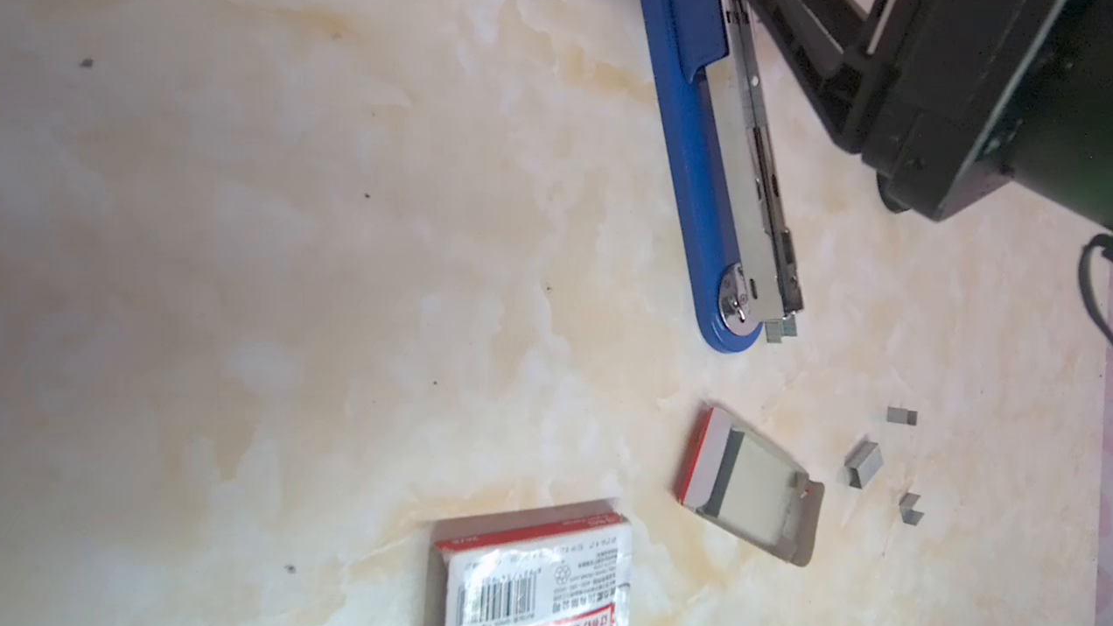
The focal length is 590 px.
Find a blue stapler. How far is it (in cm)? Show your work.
Position in the image: (738, 244)
Edge pixels: (656, 85), (757, 67)
Apparent span = √((757 − 656)² + (85 − 67)²) = 103 px
Physical span ≈ 3.8 cm
Depth = focal length × physical span ÷ apparent span = 590 × 3.8 ÷ 103 = 21.8 cm
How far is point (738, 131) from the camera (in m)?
0.220
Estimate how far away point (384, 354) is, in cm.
16.6
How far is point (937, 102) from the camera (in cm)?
12.6
